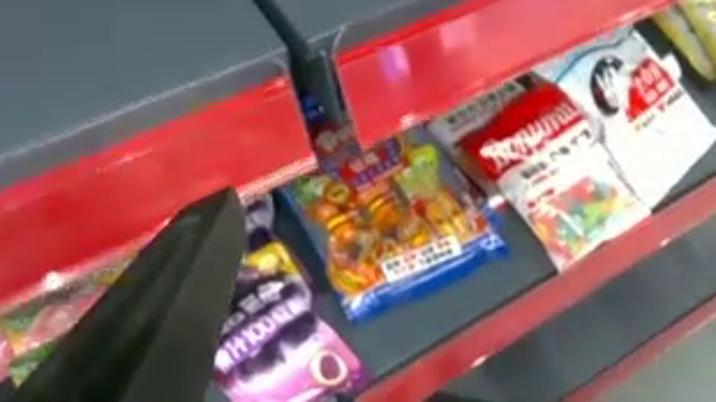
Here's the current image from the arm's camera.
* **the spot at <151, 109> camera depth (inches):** 11.2
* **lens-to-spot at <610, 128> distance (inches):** 30.1
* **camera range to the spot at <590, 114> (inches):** 30.3
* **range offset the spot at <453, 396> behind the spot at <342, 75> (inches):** 29.6
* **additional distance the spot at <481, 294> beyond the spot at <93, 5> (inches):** 15.0
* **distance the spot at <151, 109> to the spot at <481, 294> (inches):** 18.4
